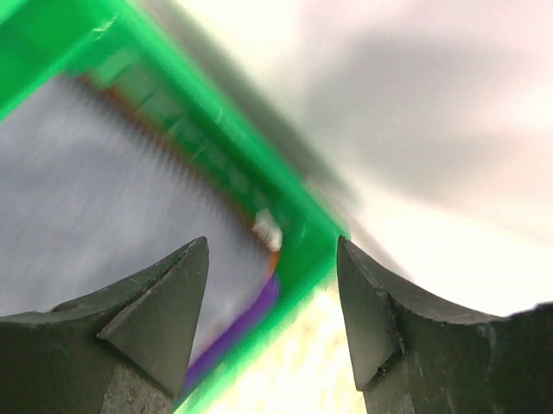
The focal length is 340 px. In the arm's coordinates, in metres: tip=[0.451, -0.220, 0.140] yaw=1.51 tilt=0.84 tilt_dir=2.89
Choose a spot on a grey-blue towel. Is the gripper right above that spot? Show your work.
Grey-blue towel: pixel (96, 191)
Going straight down, the gripper lands at: (256, 231)
Gap right in the picture ~ -0.086 m
Gap up in the picture ~ 0.025 m
Picture right, in the arm's axes = (cos(yaw), sin(yaw)) = (cos(1.51), sin(1.51)) = (0.061, 0.998)
Picture up, in the arm's axes = (-sin(yaw), cos(yaw)) = (-0.998, 0.061)
Move = gap right * picture right + gap up * picture up = -0.086 * (0.061, 0.998) + 0.025 * (-0.998, 0.061) = (-0.030, -0.084) m
New position = tip + move = (0.451, -0.220) + (-0.030, -0.084) = (0.421, -0.304) m
Length of the move = sqrt((-0.030)**2 + (-0.084)**2) = 0.089 m
Lined up (within 0.02 m)? 0.089 >= 0.02, so no
